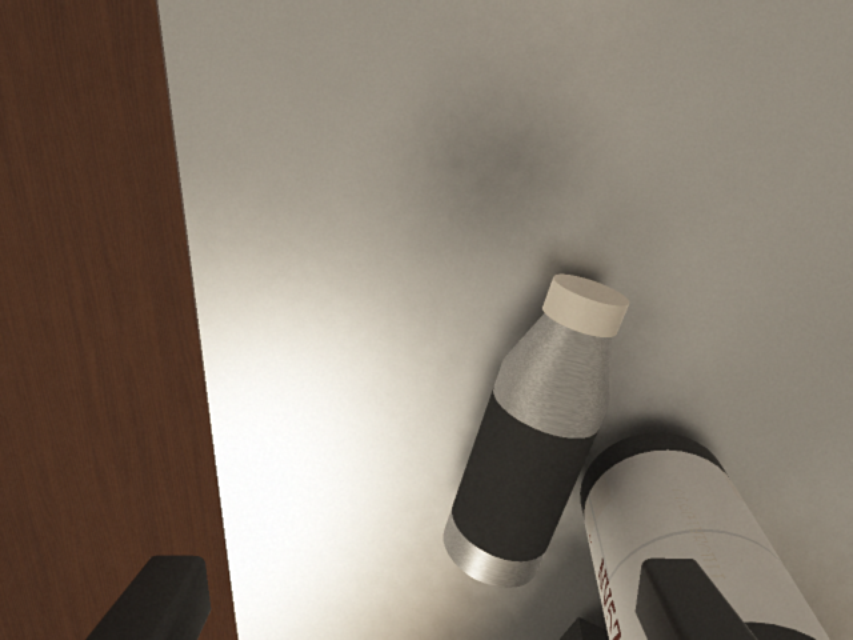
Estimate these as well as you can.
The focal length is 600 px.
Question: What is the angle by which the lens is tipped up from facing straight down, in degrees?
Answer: 21°

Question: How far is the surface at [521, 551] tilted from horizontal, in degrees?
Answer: 19°

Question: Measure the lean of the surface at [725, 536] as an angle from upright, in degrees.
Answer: 0°

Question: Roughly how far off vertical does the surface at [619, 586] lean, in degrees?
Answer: 0°

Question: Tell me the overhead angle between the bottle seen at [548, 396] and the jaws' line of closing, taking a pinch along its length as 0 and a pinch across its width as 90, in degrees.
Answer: 75°

